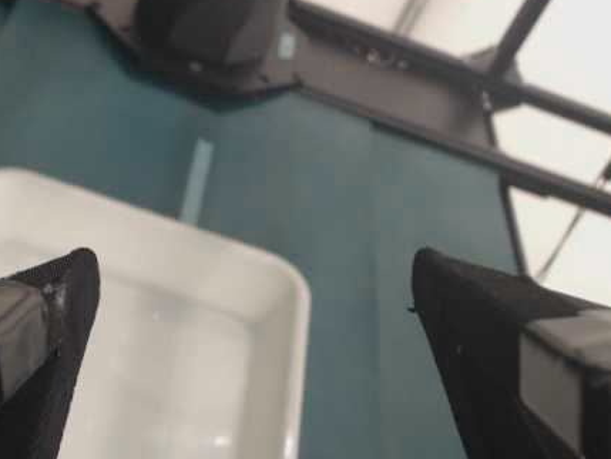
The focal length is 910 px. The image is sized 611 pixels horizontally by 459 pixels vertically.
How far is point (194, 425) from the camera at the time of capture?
0.526 metres

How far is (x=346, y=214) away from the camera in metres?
0.734

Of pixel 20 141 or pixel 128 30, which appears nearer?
pixel 20 141

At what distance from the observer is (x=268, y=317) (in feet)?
1.956

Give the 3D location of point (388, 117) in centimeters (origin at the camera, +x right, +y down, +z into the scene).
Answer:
(7.8, -10.5, 85.6)

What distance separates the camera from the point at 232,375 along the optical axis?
0.565 meters

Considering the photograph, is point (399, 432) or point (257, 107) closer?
point (399, 432)

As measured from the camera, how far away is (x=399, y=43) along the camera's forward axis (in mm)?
969

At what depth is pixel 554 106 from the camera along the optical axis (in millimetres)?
1014

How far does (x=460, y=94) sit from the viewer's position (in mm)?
969

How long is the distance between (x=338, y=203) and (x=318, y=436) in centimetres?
23.6

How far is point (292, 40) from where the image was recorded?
2.837ft

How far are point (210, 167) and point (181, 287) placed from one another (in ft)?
0.465

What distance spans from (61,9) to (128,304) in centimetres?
33.0

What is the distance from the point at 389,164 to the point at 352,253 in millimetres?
139

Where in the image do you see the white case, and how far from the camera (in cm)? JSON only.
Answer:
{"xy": [145, 359], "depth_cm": 54.7}

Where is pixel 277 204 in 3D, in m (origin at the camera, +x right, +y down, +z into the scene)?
(-0.022, -0.019, 0.708)

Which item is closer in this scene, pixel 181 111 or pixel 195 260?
pixel 195 260
